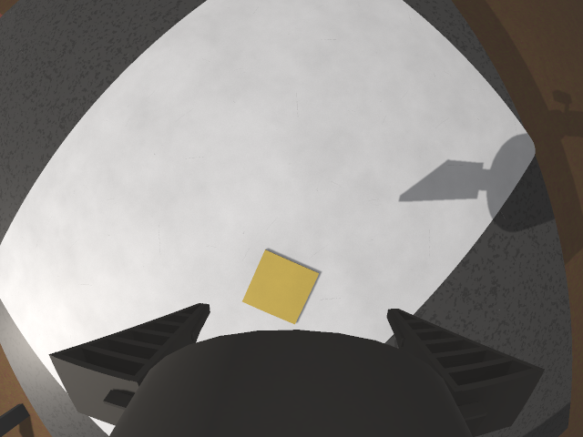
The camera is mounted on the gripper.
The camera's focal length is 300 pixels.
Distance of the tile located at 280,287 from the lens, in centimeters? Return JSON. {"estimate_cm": 24.3}
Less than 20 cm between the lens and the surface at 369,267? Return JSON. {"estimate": false}
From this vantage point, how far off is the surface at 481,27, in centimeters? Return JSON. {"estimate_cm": 113.7}
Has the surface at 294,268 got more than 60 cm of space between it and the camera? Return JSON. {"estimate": false}
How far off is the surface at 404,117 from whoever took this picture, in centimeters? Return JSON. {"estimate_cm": 24.9}
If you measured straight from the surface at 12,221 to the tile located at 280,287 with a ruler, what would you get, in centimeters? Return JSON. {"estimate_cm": 32.3}
